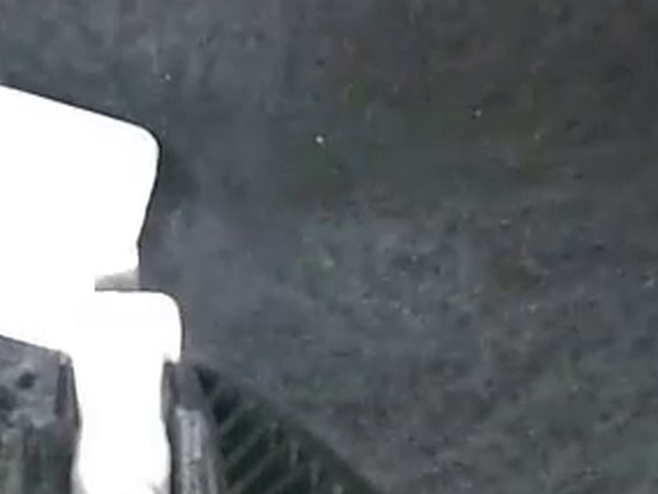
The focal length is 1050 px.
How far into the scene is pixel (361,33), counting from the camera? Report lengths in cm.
14.2 cm
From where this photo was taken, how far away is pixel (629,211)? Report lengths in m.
0.162 m
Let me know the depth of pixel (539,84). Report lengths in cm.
14.9 cm
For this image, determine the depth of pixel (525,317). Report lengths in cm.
17.2 cm
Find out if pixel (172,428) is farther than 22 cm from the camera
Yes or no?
No
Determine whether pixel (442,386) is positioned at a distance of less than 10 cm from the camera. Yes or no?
No
